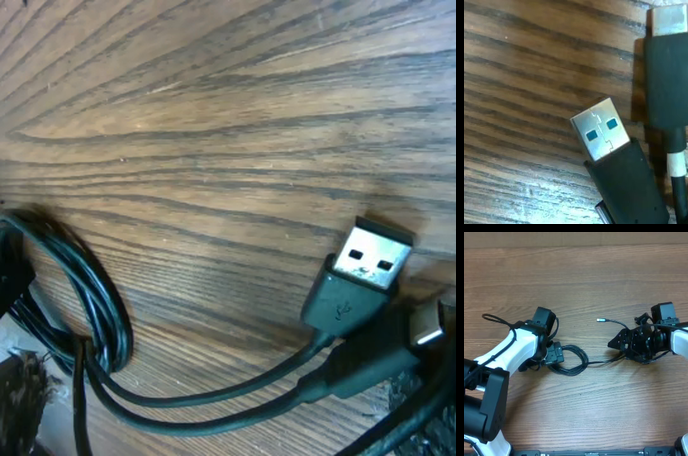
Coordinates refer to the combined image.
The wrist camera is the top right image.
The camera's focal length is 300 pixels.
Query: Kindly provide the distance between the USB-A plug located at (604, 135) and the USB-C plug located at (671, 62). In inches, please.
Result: Roughly 0.9 in.
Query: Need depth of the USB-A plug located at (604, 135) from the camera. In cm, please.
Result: Estimated at 7.6 cm.
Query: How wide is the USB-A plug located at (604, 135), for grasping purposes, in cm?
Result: About 1.1 cm.
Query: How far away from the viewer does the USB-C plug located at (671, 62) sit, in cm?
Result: 6.9 cm or so.
